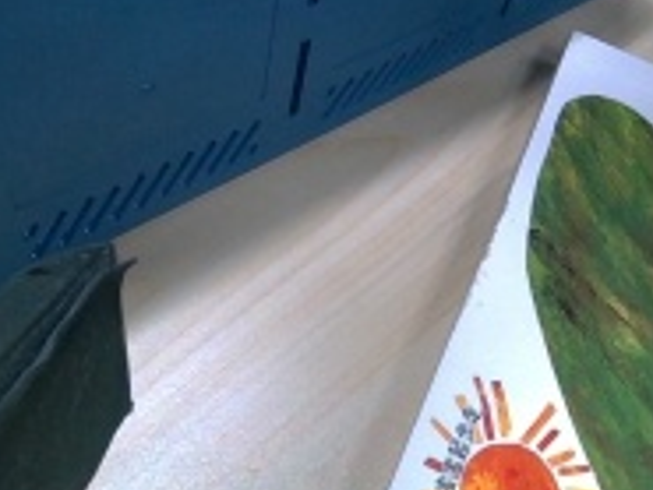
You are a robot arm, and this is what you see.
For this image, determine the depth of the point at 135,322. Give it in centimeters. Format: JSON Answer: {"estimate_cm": 17.6}
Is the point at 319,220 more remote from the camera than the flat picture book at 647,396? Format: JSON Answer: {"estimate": true}
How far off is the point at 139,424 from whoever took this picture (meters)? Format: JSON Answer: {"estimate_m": 0.163}
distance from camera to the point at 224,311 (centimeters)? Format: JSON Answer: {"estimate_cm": 18.1}
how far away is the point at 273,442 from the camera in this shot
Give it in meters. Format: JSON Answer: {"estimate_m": 0.166}
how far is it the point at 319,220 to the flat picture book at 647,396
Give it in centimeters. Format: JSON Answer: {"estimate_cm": 9.0}
